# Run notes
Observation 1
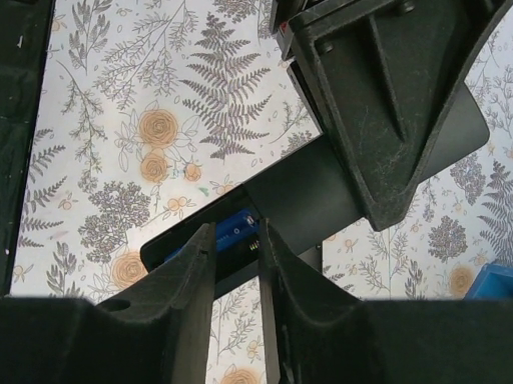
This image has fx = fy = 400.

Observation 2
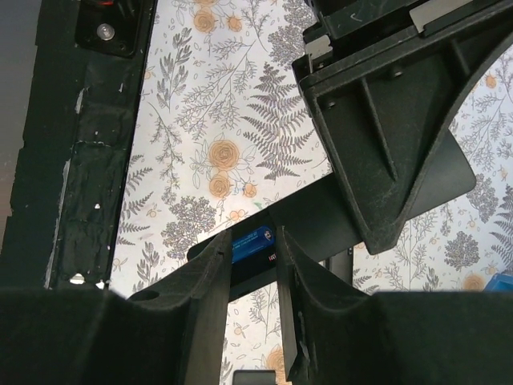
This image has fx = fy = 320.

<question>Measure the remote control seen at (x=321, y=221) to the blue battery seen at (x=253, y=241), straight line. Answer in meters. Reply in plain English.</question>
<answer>I'd say 0.036 metres.</answer>
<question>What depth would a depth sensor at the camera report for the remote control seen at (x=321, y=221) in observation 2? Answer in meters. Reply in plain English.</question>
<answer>0.157 metres.</answer>
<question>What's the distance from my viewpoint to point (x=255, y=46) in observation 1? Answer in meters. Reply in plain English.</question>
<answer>Approximately 0.430 metres.</answer>
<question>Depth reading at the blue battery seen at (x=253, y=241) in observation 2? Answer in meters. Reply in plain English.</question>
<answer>Estimated at 0.165 metres.</answer>
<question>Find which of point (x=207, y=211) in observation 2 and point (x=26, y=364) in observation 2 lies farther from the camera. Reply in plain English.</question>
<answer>Point (x=207, y=211) in observation 2, by depth.</answer>
